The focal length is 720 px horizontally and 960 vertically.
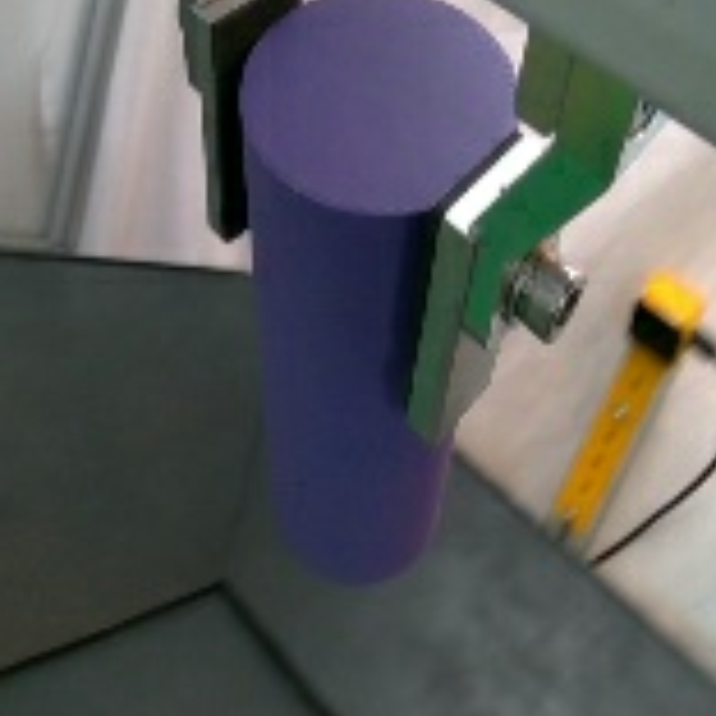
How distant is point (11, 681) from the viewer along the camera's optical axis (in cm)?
43.8

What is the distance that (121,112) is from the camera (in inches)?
38.56

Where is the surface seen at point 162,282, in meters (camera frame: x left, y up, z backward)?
(0.164, 0.048, -0.599)

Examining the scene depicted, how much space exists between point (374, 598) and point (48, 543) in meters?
0.26

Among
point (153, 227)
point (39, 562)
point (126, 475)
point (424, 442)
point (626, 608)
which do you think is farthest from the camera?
point (153, 227)

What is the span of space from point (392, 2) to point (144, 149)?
34.94 inches

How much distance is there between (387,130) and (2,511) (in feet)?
1.37

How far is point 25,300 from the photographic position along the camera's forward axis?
0.49 meters

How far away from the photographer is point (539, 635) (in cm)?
56.2

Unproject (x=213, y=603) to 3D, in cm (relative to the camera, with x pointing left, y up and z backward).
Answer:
(12.3, -15.6, -59.2)

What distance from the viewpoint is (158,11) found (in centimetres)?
94.0

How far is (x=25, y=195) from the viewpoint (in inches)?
40.94

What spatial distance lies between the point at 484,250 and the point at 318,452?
53 millimetres

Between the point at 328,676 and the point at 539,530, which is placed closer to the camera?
the point at 328,676

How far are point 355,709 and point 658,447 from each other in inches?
12.59

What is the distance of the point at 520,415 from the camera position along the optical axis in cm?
70.1

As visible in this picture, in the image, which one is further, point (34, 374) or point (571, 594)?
point (571, 594)

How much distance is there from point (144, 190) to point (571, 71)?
0.94m

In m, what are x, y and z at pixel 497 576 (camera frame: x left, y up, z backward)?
(-0.113, -0.133, -0.586)

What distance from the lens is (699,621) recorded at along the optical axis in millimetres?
628

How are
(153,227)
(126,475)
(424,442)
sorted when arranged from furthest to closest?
(153,227) → (126,475) → (424,442)

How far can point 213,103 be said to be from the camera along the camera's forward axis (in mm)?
134

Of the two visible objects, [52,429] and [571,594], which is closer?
[52,429]
